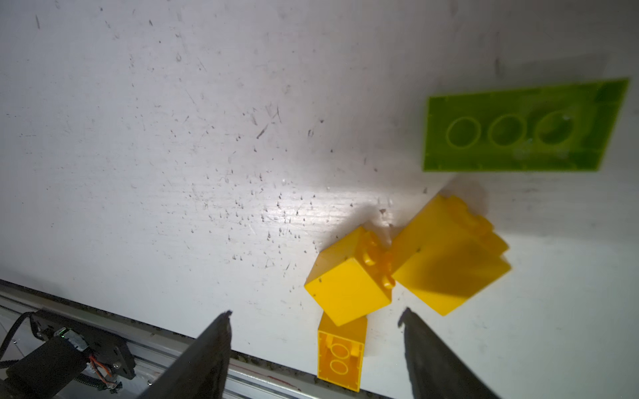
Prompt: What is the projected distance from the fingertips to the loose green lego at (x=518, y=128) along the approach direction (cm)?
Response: ~3.2 centimetres

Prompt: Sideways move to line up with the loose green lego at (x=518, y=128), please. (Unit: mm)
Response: 84 millimetres to the right

